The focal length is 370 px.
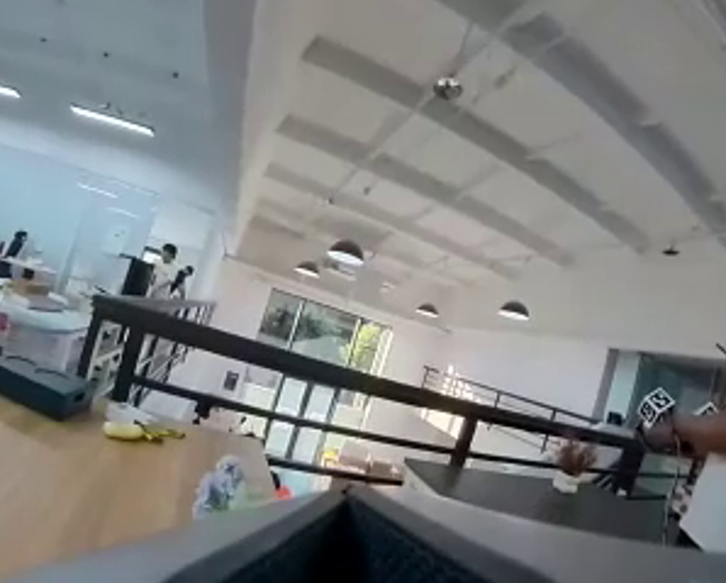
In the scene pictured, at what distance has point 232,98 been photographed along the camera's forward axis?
5.826ft

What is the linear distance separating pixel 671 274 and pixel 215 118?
6.16 meters

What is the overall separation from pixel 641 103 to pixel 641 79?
0.29 m

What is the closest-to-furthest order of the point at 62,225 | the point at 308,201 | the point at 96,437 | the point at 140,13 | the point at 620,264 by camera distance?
the point at 96,437 → the point at 140,13 → the point at 62,225 → the point at 620,264 → the point at 308,201

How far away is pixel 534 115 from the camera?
3.40 meters

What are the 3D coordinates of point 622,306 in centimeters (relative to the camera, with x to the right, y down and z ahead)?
(413.3, 20.0, 523.3)

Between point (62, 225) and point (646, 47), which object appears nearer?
point (646, 47)

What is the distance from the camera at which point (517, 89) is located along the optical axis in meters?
3.13

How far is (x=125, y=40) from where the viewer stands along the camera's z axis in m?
3.44

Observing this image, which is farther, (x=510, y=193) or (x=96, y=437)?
(x=510, y=193)

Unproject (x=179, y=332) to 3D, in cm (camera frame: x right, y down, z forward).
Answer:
(-61.3, 13.6, 113.7)

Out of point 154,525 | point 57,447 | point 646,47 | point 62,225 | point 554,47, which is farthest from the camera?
point 62,225

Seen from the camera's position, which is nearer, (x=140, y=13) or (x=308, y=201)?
(x=140, y=13)

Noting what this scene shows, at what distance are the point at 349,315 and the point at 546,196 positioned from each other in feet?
13.31

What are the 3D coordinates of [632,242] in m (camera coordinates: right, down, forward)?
(4.005, -0.751, 4.836)

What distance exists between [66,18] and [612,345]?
871.8 centimetres

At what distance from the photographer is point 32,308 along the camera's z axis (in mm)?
1510

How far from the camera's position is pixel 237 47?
1359 mm

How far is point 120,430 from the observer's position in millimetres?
695

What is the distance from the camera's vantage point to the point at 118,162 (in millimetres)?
4823

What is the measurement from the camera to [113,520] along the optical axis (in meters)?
0.43

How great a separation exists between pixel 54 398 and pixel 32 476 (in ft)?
0.88

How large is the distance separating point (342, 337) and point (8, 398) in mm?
6421
